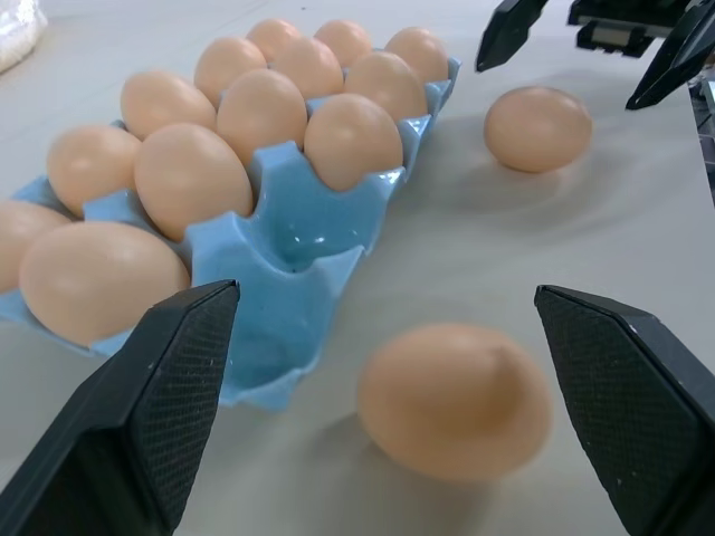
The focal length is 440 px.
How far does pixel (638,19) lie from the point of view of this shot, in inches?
approx. 9.1 in
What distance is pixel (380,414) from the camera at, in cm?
approx. 10.6 cm
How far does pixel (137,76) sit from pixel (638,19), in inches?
approx. 10.1 in
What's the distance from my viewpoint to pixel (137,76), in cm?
approx. 20.1 cm
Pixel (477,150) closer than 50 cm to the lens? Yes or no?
yes
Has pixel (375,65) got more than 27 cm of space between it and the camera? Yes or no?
no
